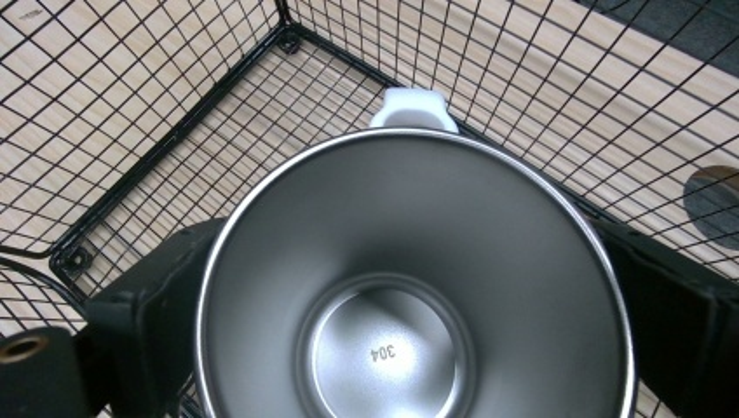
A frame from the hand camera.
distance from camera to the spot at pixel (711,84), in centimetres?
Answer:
23.3
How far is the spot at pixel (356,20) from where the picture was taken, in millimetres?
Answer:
253
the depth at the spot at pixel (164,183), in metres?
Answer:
0.218
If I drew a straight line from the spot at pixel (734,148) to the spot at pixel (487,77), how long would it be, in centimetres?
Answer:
15.0
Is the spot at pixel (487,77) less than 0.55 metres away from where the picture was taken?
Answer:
Yes.
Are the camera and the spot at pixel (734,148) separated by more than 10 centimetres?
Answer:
Yes.
